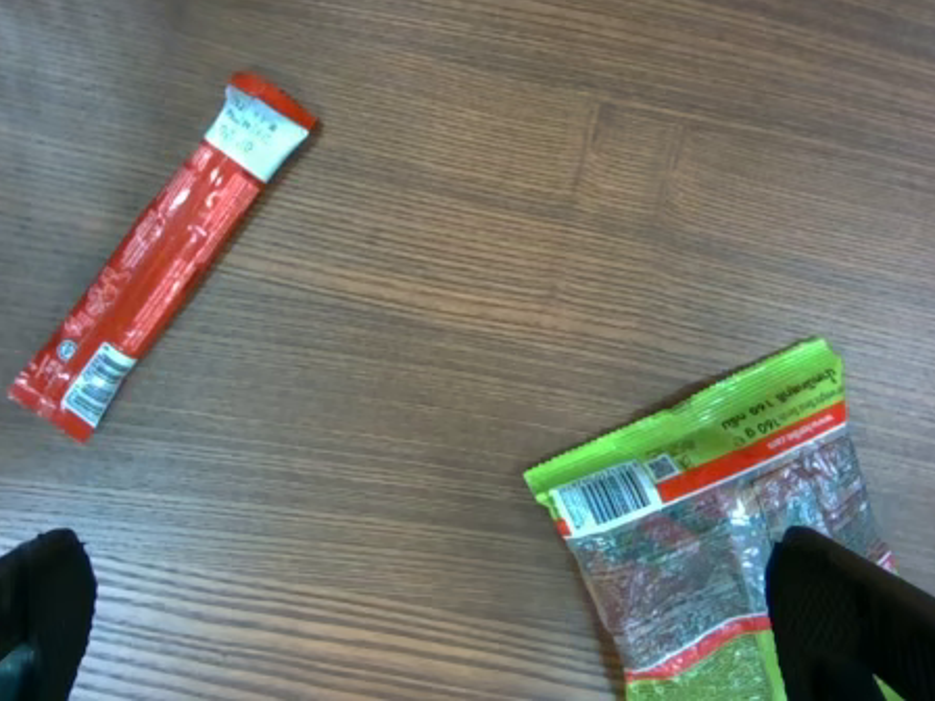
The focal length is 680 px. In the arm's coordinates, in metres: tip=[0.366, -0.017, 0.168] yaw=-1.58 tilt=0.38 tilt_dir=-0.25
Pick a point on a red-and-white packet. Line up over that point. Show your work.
Red-and-white packet: pixel (67, 384)
Going straight down, the gripper lands at: (387, 372)
Offset right in the picture ≈ -0.121 m
Offset up in the picture ≈ -0.004 m
Picture right, in the arm's axes = (cos(yaw), sin(yaw)) = (cos(-1.58), sin(-1.58)) = (-0.009, -1.000)
Picture up, in the arm's axes = (-sin(yaw), cos(yaw)) = (1.000, -0.009)
Move = offset right × picture right + offset up × picture up = -0.121 × (-0.009, -1.000) + (-0.004) × (1.000, -0.009) = (-0.003, 0.121) m
Target = tip + move = (0.366, -0.017) + (-0.003, 0.121) = (0.363, 0.104) m
Distance to move = √((-0.003)² + 0.121²) = 0.121 m
Lined up before moving (within 0.02 m)? 0.121 ≥ 0.02, so no
